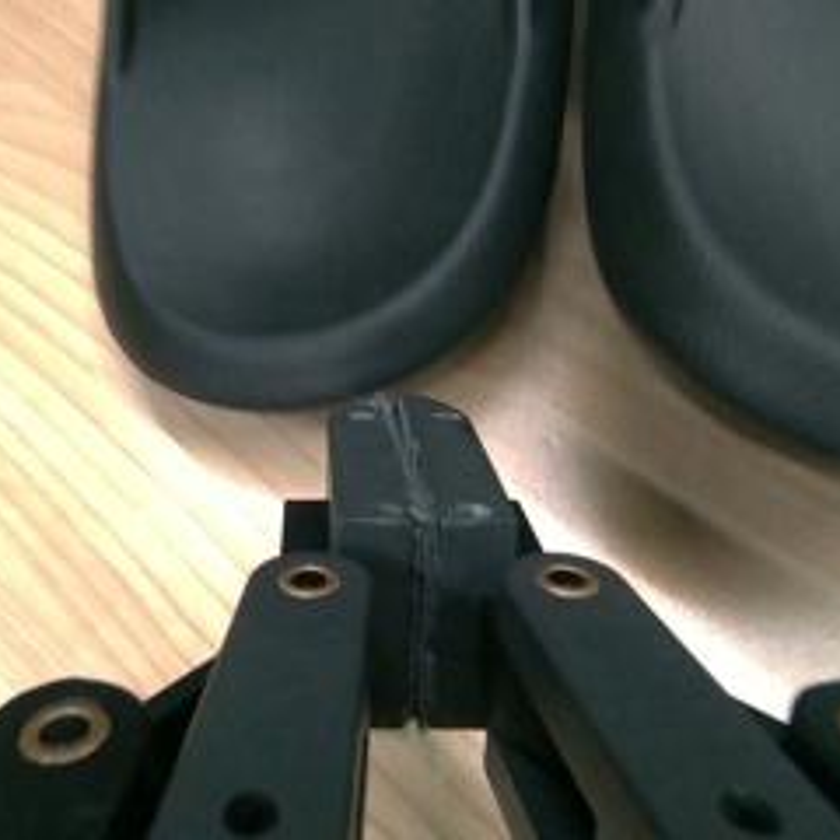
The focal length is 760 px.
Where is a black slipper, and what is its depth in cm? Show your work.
Pixel: (330, 131)
Edge pixels: (96, 203), (544, 203)
Size in pixels = 544 - 96 = 448 px
Actual size ≈ 8.6 cm
Distance = focal length * actual size / size in pixels = 760 * 8.6 / 448 = 14.6 cm
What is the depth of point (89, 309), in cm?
16.4
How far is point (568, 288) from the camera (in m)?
0.147
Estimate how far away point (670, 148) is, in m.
0.100
